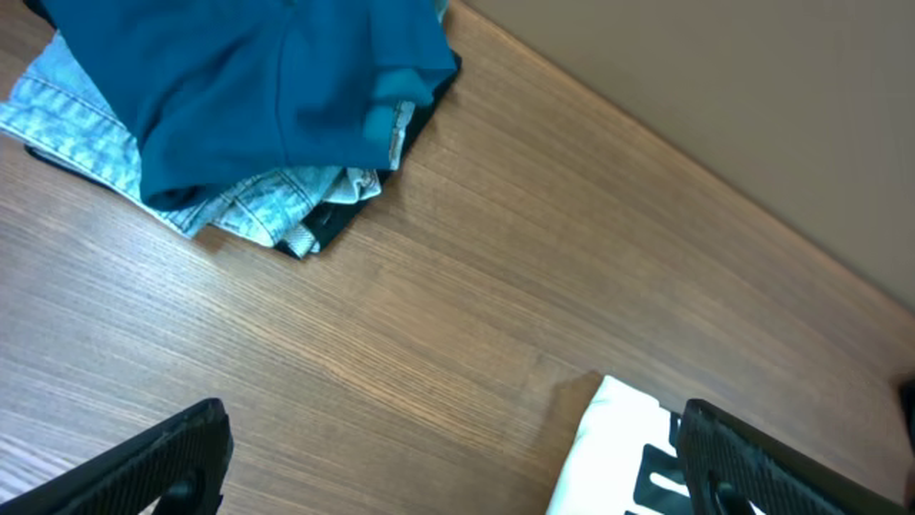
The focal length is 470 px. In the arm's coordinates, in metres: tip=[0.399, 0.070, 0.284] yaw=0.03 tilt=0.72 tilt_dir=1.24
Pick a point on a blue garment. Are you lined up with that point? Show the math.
Blue garment: pixel (252, 86)
Spot straight below the gripper: (346, 374)
Error right in the image ~ -0.078 m
Error up in the image ~ 0.182 m
Image right, in the arm's axes = (cos(yaw), sin(yaw)) = (cos(0.03), sin(0.03)) = (1.000, 0.030)
Image up, in the arm's axes = (-sin(yaw), cos(yaw)) = (-0.030, 1.000)
Move = error right * image right + error up * image up = -0.078 * (1.000, 0.030) + 0.182 * (-0.030, 1.000) = (-0.083, 0.180) m
Goal = tip + move = (0.399, 0.070) + (-0.083, 0.180) = (0.316, 0.250) m
Distance to move = sqrt((-0.083)**2 + 0.180**2) = 0.198 m
Lined up (within 0.02 m)? 0.198 >= 0.02, so no
